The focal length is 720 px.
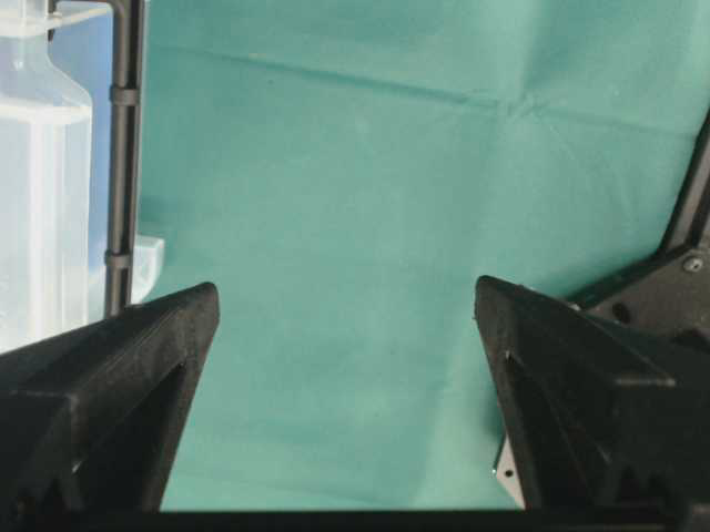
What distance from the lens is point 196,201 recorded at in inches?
14.17

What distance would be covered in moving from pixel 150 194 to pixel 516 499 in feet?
0.831

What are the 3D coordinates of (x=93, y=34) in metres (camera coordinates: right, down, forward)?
(-0.082, -0.077, 0.231)

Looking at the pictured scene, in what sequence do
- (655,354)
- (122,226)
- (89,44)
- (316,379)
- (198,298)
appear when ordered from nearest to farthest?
(655,354)
(198,298)
(89,44)
(122,226)
(316,379)

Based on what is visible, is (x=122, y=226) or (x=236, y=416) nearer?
(x=122, y=226)

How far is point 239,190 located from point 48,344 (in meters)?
0.253

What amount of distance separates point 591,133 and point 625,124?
0.015 metres

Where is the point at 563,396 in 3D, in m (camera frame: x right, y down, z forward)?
(0.033, 0.019, 0.112)

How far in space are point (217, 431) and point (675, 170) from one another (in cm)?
27.8

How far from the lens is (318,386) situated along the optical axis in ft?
1.304

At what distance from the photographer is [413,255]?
36.5cm

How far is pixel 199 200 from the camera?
360mm

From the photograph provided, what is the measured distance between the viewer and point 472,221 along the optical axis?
35.7 cm

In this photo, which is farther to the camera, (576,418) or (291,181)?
(291,181)

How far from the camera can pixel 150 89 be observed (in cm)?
34.1

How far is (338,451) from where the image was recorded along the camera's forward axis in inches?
16.27

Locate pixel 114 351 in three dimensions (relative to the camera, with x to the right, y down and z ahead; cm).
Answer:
(-3.5, 1.1, 10.7)

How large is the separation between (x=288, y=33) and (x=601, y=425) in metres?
0.271

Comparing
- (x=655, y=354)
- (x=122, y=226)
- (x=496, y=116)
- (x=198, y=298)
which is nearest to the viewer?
(x=655, y=354)

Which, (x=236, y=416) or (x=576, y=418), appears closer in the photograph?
(x=576, y=418)

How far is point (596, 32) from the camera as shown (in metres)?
0.320

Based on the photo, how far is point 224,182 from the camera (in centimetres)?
35.5

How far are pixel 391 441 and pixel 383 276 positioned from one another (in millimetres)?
102
